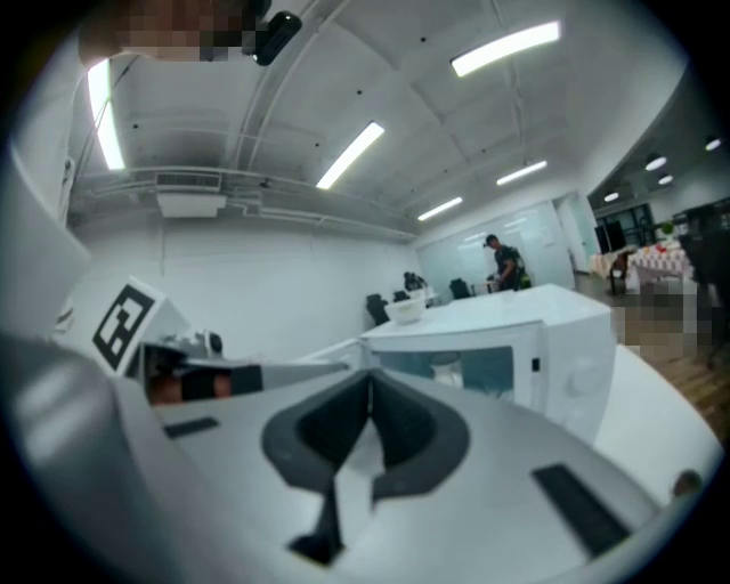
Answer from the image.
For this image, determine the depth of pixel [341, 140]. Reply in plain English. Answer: Judging by eye, pixel [341, 140] is 2.38 m from the camera.
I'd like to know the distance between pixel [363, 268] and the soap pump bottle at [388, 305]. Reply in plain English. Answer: There isn't a soap pump bottle in this view.
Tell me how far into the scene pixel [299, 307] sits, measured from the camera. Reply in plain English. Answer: The camera is separated from pixel [299, 307] by 3.03 m.
